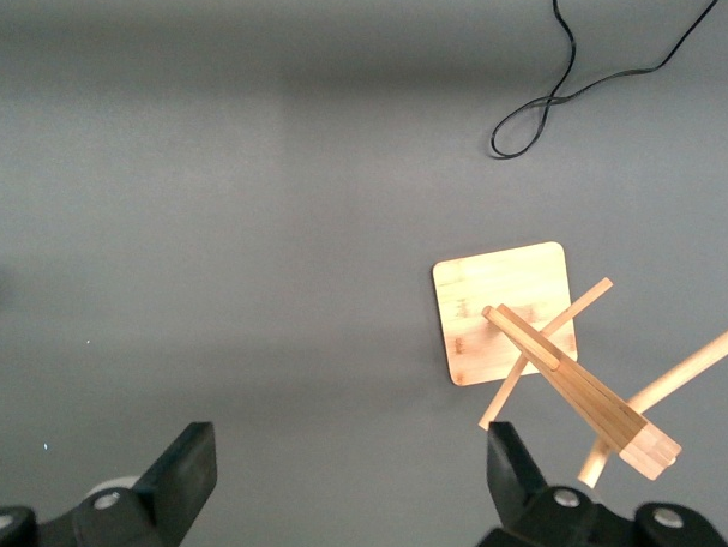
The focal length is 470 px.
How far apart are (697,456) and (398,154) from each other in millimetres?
558

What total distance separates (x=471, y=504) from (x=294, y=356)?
12.28 inches

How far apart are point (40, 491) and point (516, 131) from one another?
31.07 inches

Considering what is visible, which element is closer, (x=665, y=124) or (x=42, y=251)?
(x=665, y=124)

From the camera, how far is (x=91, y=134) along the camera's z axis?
22.69 inches

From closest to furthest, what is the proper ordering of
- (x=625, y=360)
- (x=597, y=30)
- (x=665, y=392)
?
(x=665, y=392) < (x=597, y=30) < (x=625, y=360)

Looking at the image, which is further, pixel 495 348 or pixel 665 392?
pixel 495 348

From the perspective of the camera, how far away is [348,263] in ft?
1.917

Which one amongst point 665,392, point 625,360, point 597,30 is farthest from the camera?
point 625,360

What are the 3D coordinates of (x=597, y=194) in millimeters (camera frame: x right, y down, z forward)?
(287, -97, 562)

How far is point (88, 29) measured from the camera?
0.561 m

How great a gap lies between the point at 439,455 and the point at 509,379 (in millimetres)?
210

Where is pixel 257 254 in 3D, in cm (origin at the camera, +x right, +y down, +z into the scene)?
(-13.4, -2.3, 58.7)

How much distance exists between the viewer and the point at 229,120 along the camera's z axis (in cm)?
56.8

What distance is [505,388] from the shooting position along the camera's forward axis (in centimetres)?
45.6

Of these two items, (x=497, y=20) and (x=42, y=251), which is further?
(x=42, y=251)

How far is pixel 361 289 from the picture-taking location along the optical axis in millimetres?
588

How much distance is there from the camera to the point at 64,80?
1.868 feet

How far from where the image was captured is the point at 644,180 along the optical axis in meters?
0.558

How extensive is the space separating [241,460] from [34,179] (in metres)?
0.447

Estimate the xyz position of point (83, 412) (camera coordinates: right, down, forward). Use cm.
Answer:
(-37.6, 18.6, 62.2)

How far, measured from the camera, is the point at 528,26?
21.34 inches

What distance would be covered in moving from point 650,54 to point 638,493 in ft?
1.841
